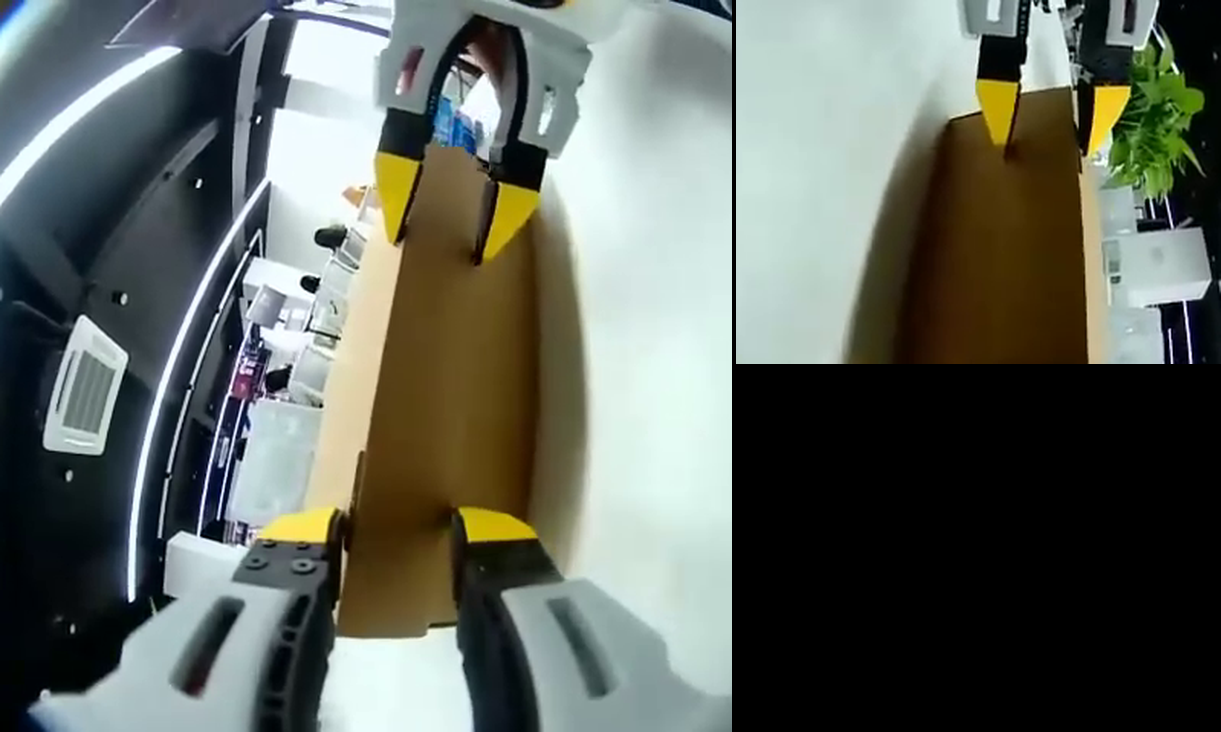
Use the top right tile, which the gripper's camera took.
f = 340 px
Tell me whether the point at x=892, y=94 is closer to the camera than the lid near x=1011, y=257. No.
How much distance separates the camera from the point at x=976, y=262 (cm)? 15.4 cm.
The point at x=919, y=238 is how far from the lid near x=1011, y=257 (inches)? 2.6 in.
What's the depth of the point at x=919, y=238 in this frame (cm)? 19.1 cm.
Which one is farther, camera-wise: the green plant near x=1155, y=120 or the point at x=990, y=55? The green plant near x=1155, y=120.
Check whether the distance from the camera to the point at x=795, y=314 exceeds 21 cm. No.
